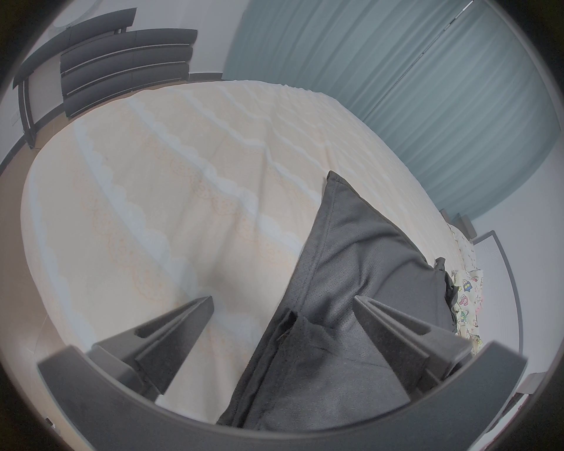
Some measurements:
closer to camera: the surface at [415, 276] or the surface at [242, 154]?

The surface at [242, 154].

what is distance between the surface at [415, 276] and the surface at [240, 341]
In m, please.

0.290m.

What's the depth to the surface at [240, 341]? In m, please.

0.080m.

